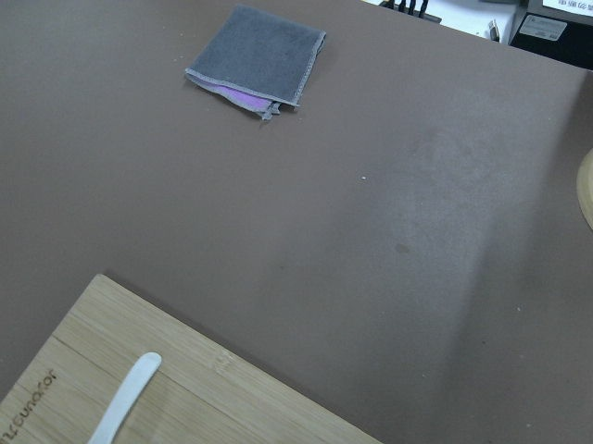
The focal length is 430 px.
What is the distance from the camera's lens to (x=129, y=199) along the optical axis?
17.21 inches

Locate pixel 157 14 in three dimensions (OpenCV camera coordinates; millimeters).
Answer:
(-175, -260, 537)

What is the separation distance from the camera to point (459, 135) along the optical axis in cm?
44.3

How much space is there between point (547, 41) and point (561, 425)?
0.483 meters

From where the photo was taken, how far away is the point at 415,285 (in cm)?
38.6

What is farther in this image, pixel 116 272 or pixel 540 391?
pixel 116 272

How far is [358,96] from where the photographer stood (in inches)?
18.49

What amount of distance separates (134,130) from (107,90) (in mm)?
71

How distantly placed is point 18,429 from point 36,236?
178 mm

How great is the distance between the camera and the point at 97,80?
0.501m

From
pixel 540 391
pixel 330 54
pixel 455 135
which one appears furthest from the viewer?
pixel 330 54

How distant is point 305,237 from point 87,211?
0.223 meters

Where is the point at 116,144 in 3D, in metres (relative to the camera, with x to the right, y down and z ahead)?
(-0.196, -0.082, 0.464)

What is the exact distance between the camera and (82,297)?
0.381 m

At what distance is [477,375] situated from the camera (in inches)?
13.91

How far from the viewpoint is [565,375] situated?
13.76 inches

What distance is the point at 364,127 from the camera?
454mm

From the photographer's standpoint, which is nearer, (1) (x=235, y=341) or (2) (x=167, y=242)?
(1) (x=235, y=341)

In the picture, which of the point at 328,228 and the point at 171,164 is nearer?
the point at 328,228

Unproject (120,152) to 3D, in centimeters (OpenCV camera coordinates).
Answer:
(-19.0, -7.4, 46.0)

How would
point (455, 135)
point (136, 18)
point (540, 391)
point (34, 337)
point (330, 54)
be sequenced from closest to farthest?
point (540, 391) < point (34, 337) < point (455, 135) < point (330, 54) < point (136, 18)

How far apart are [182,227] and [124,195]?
0.073 meters

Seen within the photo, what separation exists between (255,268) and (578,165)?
0.333 metres
